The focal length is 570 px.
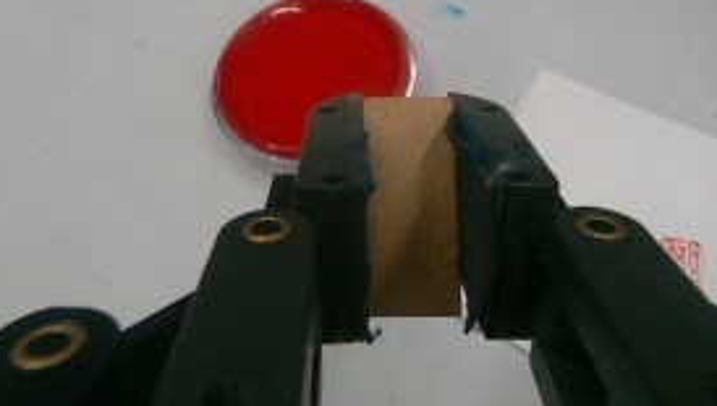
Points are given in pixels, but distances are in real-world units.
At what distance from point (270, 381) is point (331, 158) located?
0.043 metres

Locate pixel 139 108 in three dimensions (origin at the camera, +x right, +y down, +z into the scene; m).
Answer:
(-0.092, -0.040, 0.240)

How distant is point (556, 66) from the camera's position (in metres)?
0.221

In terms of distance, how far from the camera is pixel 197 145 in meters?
0.229

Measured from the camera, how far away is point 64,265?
21.5cm

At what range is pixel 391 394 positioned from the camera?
18.1 centimetres

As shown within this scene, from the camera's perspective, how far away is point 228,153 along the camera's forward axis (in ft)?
0.739

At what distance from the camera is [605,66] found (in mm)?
218

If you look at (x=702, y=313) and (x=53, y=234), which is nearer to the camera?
(x=702, y=313)

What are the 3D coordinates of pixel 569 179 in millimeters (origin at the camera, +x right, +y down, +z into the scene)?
(76, -9, 202)

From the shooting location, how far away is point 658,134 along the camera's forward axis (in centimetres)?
20.4

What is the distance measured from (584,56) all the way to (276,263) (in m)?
0.193

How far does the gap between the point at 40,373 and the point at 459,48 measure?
20.5 centimetres

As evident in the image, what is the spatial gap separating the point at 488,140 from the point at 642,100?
0.149m

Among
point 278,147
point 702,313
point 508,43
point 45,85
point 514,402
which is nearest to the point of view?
point 702,313

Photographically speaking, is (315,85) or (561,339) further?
(315,85)

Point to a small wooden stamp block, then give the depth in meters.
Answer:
[412, 205], 0.103 meters

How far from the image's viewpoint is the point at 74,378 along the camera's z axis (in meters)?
0.057
